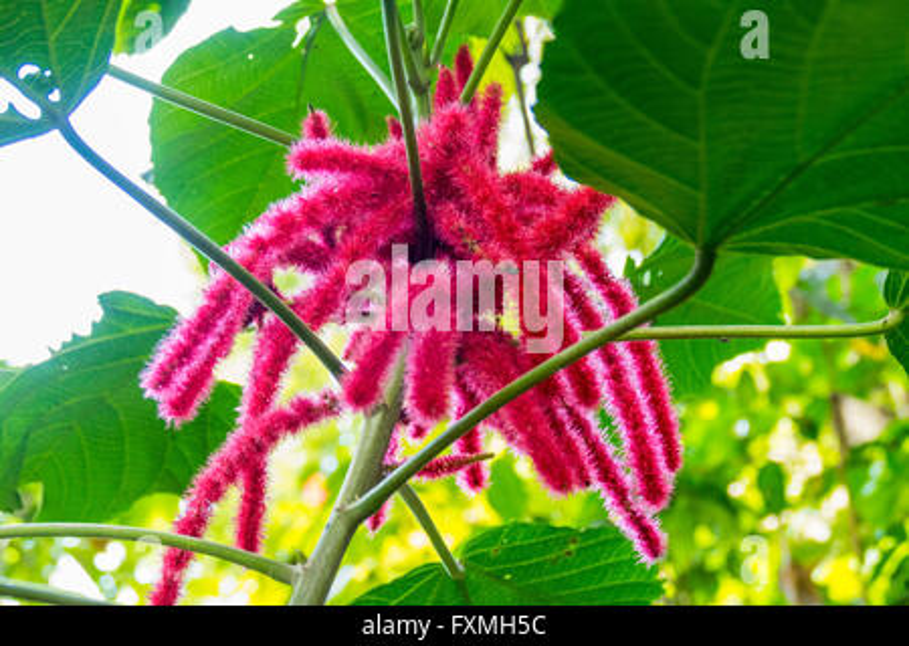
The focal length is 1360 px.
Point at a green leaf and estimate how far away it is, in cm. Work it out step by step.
Location: (532, 572)
Edges: (358, 600), (653, 568)
Size in pixels = sqrt((653 - 358)^2 + (600 - 568)^2) = 297 px
True size: about 16.2 cm
Distance from the camera = focal length * true size / size in pixels = 1360 * 16.2 / 297 = 74.2 cm
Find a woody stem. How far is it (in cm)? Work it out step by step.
Location: (348, 495)
Edges: (306, 604), (402, 354)
Size in pixels = sqrt((402 - 306)^2 + (604 - 354)^2) = 268 px
True size: about 11.4 cm
Distance from the camera = focal length * true size / size in pixels = 1360 * 11.4 / 268 = 57.9 cm
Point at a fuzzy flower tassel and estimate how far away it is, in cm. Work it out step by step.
Location: (457, 336)
Edges: (207, 291), (655, 348)
Size in pixels = sqrt((655 - 207)^2 + (348 - 291)^2) = 452 px
True size: about 19.6 cm
Distance from the camera = focal length * true size / size in pixels = 1360 * 19.6 / 452 = 59.0 cm
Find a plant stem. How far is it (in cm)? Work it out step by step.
Location: (536, 378)
Edges: (354, 507), (714, 261)
Size in pixels = sqrt((714 - 354)^2 + (507 - 261)^2) = 436 px
True size: about 17.7 cm
Distance from the camera = focal length * true size / size in pixels = 1360 * 17.7 / 436 = 55.2 cm
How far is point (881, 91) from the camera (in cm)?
50.6
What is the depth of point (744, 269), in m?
0.895
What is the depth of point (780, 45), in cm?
49.0
